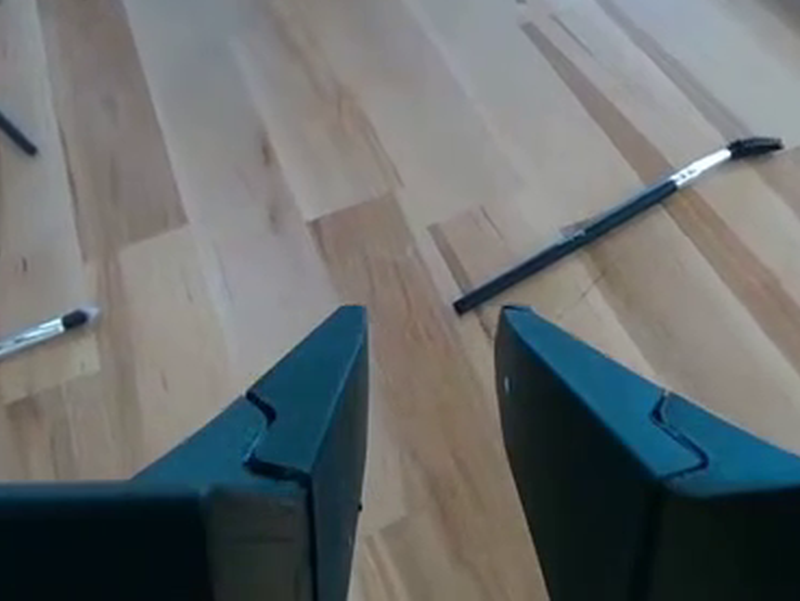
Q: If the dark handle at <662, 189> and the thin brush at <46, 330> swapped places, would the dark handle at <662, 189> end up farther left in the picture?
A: yes
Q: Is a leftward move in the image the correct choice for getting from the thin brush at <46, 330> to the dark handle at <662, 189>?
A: no
